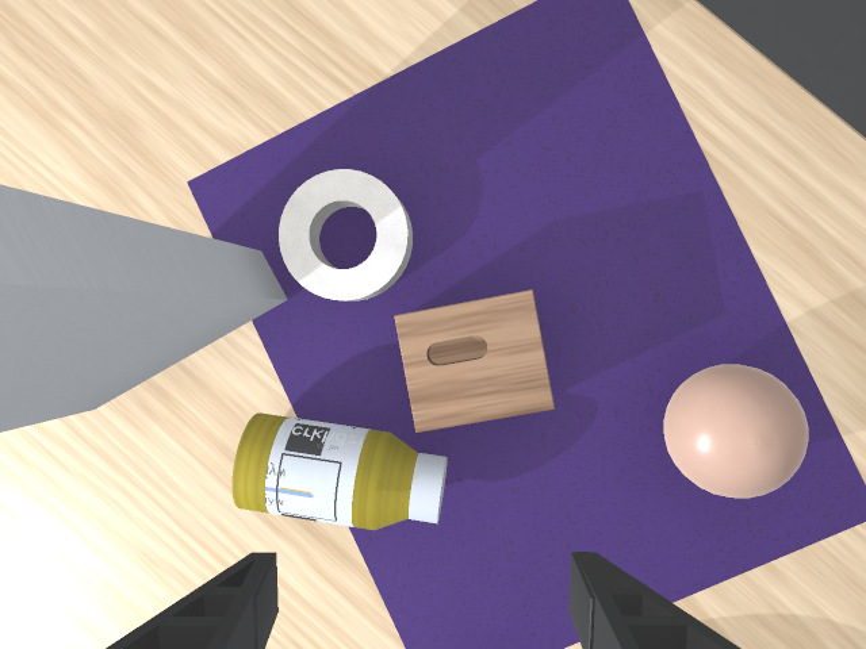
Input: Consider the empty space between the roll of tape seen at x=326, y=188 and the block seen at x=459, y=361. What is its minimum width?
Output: 1.6 cm
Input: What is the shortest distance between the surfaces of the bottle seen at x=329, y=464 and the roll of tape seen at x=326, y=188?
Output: 5.7 cm
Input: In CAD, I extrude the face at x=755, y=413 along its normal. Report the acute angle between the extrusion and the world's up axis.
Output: 23°
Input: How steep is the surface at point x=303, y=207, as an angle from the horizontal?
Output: 0°
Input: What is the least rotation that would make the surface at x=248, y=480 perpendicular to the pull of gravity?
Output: 8°
